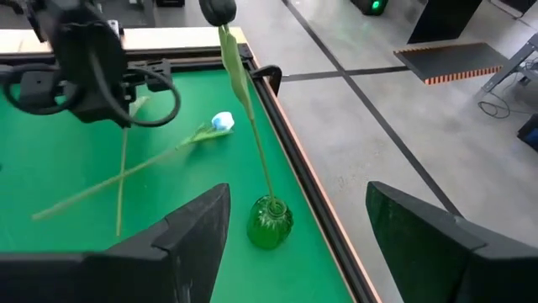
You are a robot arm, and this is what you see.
By how much should the gripper move forward to bring its tips level with the green vase at (x=269, y=222)? In centimeters, please. Return JSON.

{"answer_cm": 22.6}

Figure out if the end effector must move up or down in its own image frame to point at the green vase at (x=269, y=222). Return JSON.

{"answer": "down"}

How far should the hand move laterally to line up with the green vase at (x=269, y=222)? In centimeters, please. Return JSON. Positive means right.

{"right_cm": -0.9}

